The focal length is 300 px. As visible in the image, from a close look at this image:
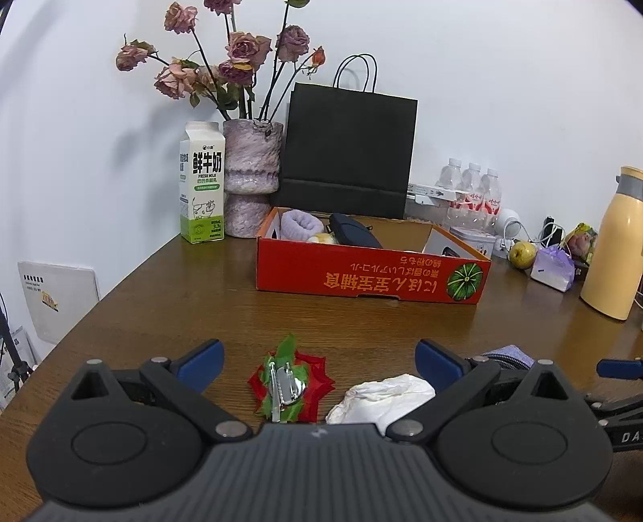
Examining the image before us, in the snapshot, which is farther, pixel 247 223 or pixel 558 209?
pixel 558 209

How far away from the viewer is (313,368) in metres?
0.20

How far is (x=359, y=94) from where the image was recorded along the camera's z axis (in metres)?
0.52

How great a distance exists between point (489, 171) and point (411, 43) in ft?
1.28

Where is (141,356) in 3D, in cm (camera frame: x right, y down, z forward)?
(-16.5, 8.1, 23.3)

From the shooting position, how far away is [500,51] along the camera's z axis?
1.846 feet

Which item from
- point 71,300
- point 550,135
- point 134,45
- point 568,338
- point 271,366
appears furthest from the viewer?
point 71,300

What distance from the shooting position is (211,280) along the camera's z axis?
405 millimetres

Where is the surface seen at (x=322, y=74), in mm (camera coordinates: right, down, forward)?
(6, -451, 593)

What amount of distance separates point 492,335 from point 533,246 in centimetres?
42.0

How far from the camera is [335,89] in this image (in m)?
0.52

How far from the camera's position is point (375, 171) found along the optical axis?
1.886 feet

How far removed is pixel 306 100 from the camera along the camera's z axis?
52.4cm

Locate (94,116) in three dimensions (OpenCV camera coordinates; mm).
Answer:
(-610, -411, 562)

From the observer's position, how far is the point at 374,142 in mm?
555

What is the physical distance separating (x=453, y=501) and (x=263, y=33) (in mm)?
798

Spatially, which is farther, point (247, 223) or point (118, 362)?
point (247, 223)

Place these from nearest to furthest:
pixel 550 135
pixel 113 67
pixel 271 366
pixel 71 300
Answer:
pixel 271 366
pixel 113 67
pixel 550 135
pixel 71 300

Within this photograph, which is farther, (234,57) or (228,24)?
(228,24)

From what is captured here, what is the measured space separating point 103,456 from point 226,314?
293 mm

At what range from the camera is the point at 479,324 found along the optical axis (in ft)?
1.17

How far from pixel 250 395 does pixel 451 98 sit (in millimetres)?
775

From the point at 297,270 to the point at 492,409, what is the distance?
326 millimetres
